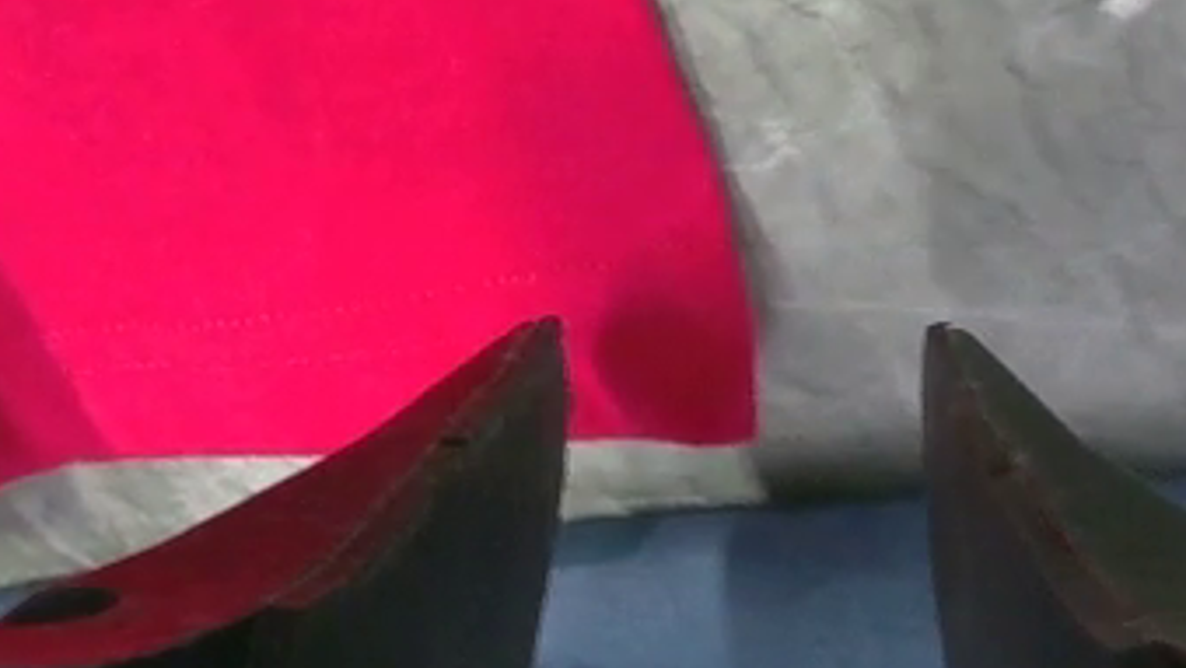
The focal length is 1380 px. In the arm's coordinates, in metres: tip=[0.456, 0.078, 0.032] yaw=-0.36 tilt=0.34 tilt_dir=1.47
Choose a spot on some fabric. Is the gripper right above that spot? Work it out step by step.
Fabric: pixel (148, 22)
Where the gripper would land: (753, 285)
Offset right in the image ≈ -0.065 m
Offset up in the image ≈ 0.032 m
Image right, in the arm's axes = (cos(yaw), sin(yaw)) = (cos(-0.36), sin(-0.36)) = (0.936, -0.352)
Image up, in the arm's axes = (-sin(yaw), cos(yaw)) = (0.352, 0.936)
Move = offset right * image right + offset up * image up = -0.065 * (0.936, -0.352) + 0.032 * (0.352, 0.936) = (-0.050, 0.053) m
Goal = tip + move = (0.456, 0.078) + (-0.050, 0.053) = (0.406, 0.131) m
Length of the move = sqrt((-0.050)^2 + 0.053^2) = 0.073 m
Lined up (within 0.02 m)? 0.073 >= 0.02, so no
